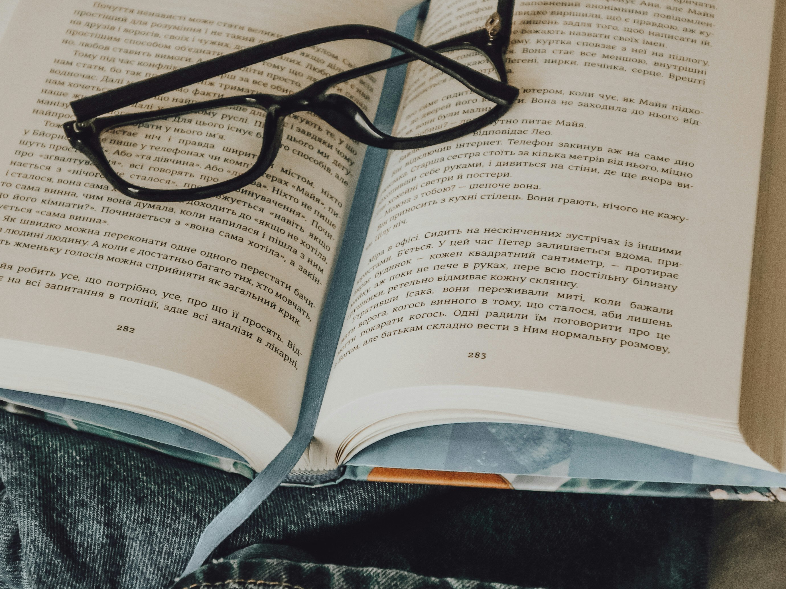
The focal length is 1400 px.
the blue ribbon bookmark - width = 0.7 cm
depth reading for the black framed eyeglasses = 46.5 cm
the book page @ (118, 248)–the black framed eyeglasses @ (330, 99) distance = 8.9 cm
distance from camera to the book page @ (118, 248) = 43.1 cm
